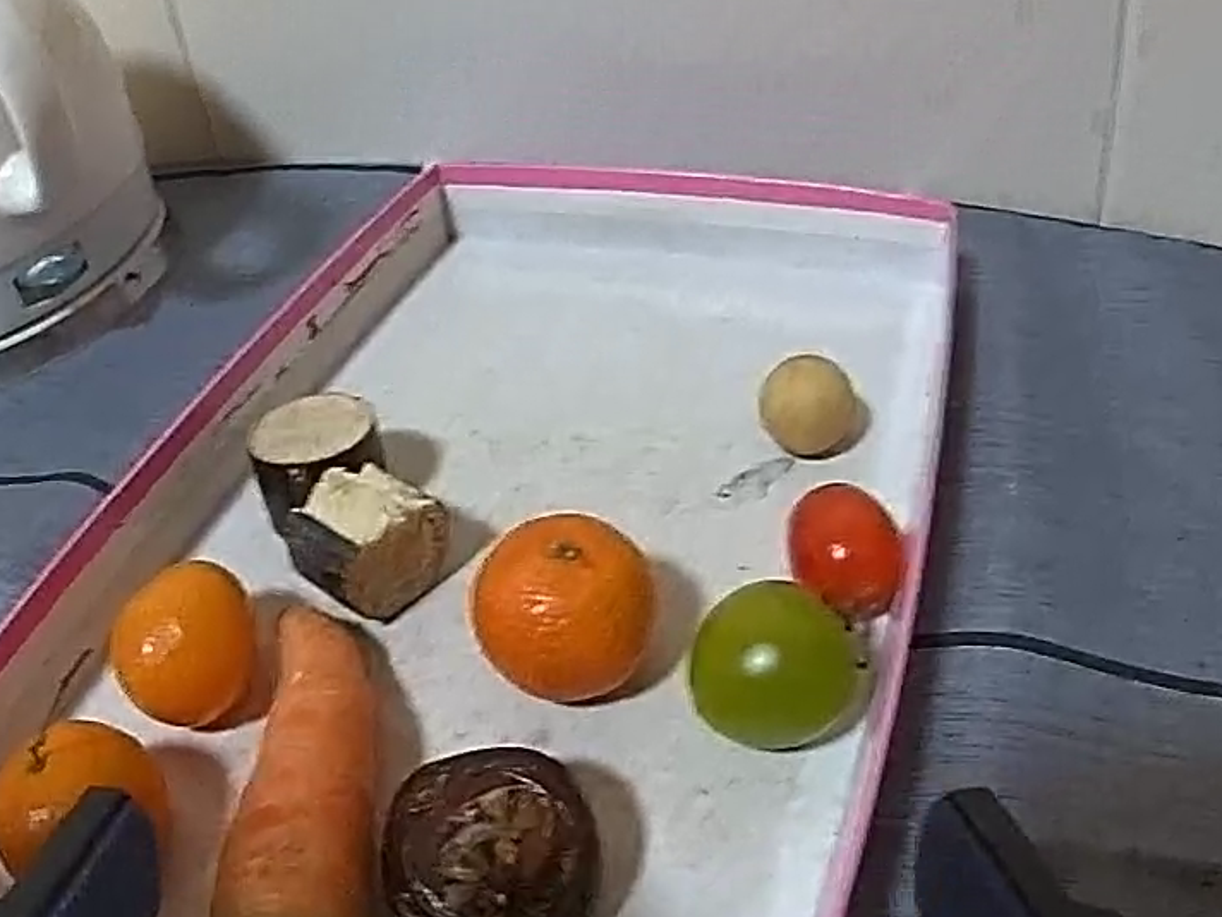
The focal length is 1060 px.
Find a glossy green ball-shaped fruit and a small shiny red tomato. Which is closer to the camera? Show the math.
Glossy green ball-shaped fruit: at (774, 668), depth: about 19.2 cm
Small shiny red tomato: at (846, 548), depth: about 21.9 cm
Depths: 19.2 < 21.9
Closer to the camera: glossy green ball-shaped fruit
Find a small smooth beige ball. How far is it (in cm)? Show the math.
Pixel: (809, 402)
Edge pixels: (780, 363), (839, 454)
Size in pixels = sqrt((839 - 780)^2 + (454 - 363)^2) = 108 px
True size: about 2.8 cm
Depth = focal length * true size / size in pixels = 1060 * 2.8 / 108 = 27.5 cm
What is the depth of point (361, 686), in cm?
21.7
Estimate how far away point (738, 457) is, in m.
0.275
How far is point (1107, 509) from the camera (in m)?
0.244
